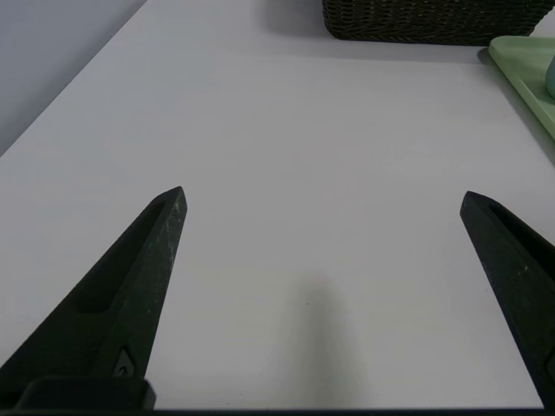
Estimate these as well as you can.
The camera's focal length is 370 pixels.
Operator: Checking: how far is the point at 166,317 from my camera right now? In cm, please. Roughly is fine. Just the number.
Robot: 19
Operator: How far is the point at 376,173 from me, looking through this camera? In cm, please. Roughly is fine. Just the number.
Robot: 27
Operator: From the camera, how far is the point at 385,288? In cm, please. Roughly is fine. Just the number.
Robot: 20
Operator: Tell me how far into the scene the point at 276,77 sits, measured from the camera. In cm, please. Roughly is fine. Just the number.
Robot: 37
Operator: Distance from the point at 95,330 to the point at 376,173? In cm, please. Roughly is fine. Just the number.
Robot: 23
